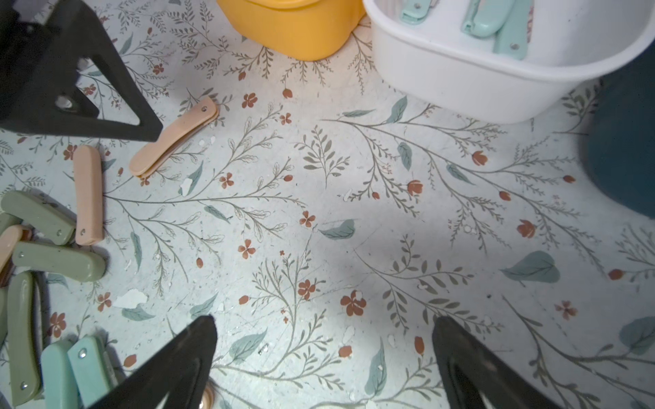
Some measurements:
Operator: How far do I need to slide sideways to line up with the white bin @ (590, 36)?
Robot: right 19.1 centimeters
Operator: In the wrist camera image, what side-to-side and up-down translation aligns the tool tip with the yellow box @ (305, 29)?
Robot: left 1.7 centimeters; up 12.1 centimeters
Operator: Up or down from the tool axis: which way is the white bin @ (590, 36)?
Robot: up
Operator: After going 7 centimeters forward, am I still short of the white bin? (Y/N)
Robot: Y
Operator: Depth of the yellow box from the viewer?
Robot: 19.0 centimeters
